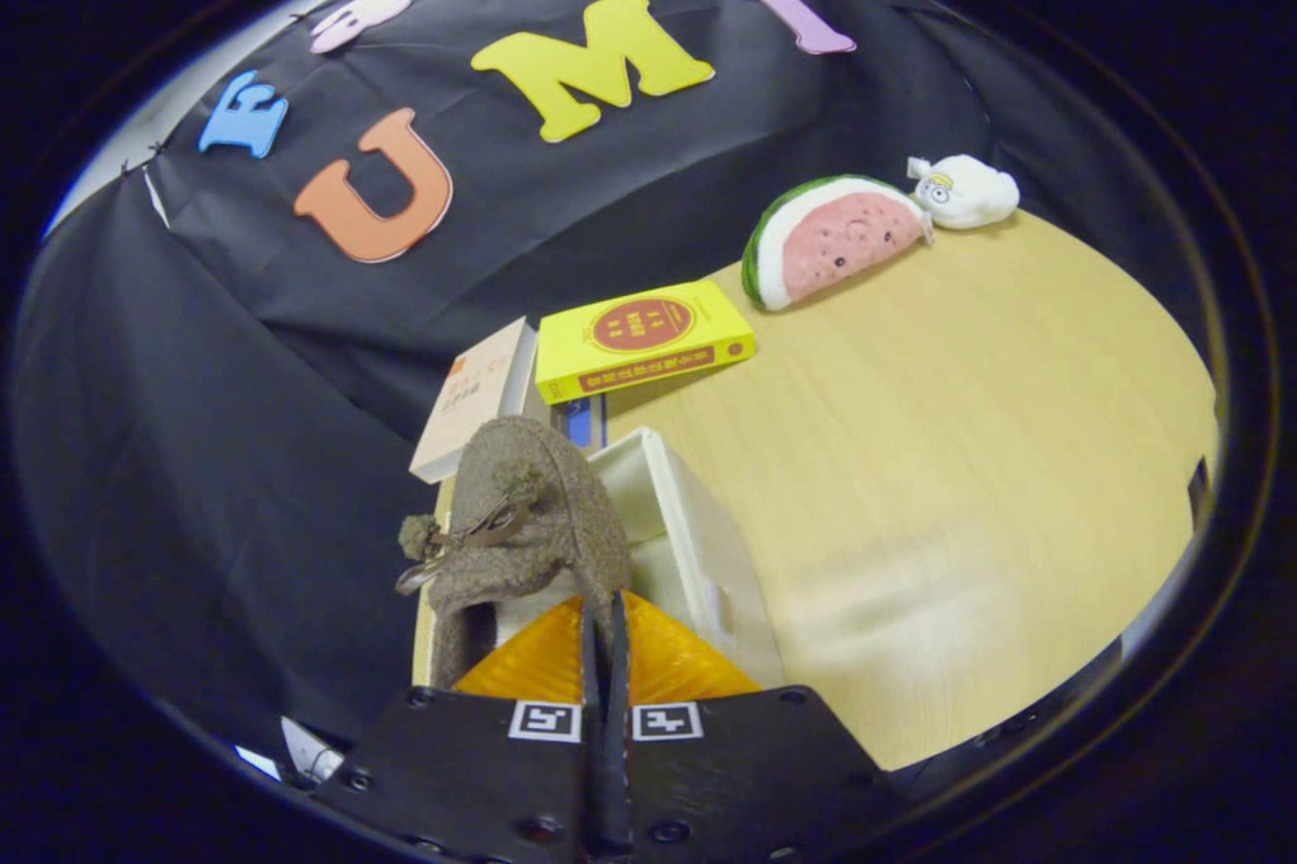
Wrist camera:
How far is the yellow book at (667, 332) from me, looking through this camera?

Depth: 49.4 centimeters.

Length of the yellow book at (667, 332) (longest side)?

It's about 26.9 centimeters long.

